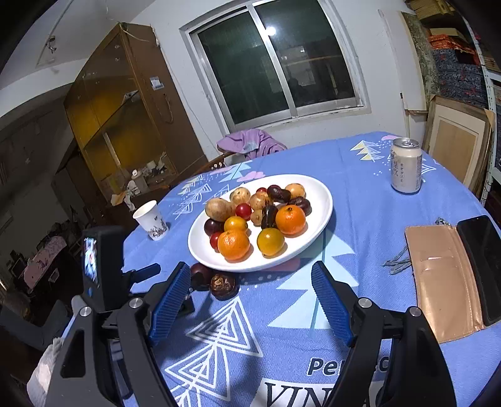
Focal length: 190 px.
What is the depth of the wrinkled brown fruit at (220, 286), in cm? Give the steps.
Physical size ≈ 3.8 cm
Endpoints: (209, 286), (238, 286)
Size in pixels = 238 - 209 = 29 px
Depth = focal length * physical size / size in pixels = 190 * 3.8 / 29 = 24.9 cm
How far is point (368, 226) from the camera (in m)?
0.251
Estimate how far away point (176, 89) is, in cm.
125.6
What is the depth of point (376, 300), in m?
0.159
